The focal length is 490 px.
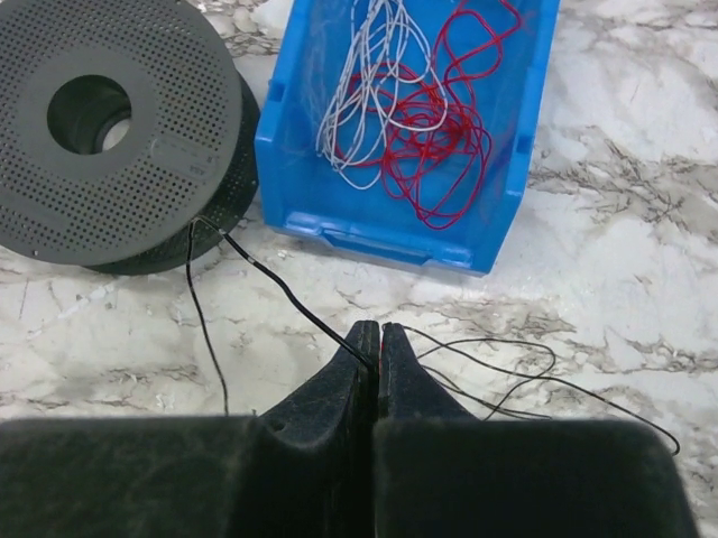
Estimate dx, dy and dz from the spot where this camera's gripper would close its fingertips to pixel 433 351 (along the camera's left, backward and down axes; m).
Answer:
(-0.049, -0.215, 0.042)

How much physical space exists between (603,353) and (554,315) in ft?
0.153

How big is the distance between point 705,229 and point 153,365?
441mm

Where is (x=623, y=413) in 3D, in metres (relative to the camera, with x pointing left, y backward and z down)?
(-0.200, -0.350, 0.109)

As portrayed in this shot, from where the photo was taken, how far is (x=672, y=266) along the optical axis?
360 mm

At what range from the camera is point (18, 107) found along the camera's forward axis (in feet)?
1.096

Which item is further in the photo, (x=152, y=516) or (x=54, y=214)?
(x=54, y=214)

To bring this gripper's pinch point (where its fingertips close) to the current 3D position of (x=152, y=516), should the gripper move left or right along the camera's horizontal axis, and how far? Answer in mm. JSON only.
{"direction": "left", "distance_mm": 20}

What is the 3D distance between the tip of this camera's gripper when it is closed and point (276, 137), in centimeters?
16.6

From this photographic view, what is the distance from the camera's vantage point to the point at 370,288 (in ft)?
1.223

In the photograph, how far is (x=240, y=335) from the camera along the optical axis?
375 mm

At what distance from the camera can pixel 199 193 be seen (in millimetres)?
321

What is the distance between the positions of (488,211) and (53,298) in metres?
0.330

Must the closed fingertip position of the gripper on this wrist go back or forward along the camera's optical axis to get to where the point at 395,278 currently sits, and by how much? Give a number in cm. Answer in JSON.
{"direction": "forward", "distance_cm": 22.4}

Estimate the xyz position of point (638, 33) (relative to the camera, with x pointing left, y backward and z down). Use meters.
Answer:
(-0.234, -0.386, -0.198)

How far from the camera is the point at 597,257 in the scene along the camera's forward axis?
0.365 meters

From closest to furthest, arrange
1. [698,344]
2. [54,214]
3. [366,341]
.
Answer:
[366,341], [54,214], [698,344]

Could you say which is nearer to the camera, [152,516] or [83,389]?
[152,516]

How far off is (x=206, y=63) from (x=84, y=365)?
23.9cm

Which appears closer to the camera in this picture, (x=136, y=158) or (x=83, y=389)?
(x=136, y=158)

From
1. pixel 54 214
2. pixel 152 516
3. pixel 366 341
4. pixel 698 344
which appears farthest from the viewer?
pixel 698 344

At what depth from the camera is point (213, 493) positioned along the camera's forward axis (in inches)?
1.24

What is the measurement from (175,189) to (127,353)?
13.9cm

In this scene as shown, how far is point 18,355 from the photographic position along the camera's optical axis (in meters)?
0.383

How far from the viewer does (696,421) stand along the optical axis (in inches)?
13.59

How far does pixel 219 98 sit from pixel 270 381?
0.202 m

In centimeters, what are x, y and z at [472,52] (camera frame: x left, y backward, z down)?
(-9.0, -37.5, -17.0)
